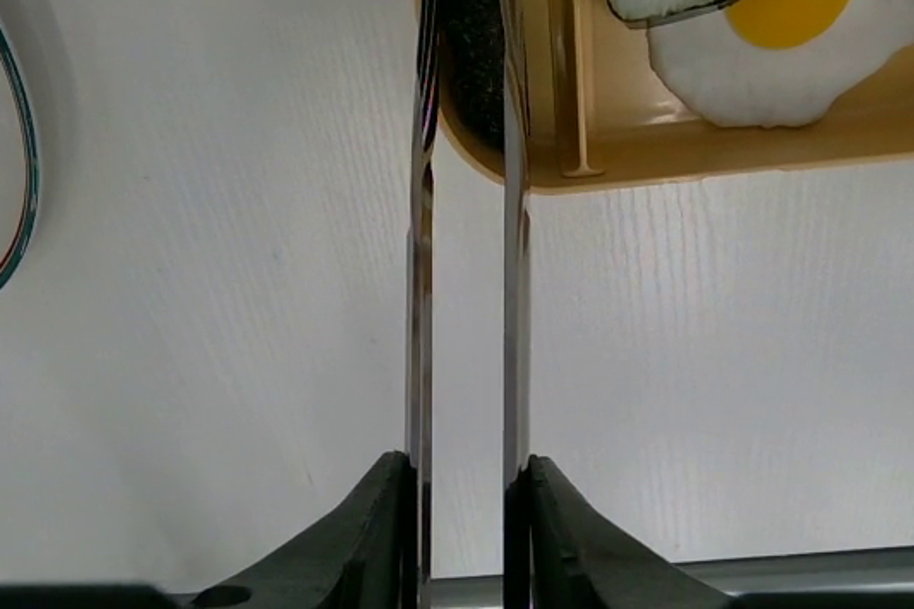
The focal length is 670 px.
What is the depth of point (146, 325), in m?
0.299
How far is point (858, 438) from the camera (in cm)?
30.7
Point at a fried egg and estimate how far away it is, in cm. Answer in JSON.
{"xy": [770, 62], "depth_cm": 21.6}
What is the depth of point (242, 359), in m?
0.305
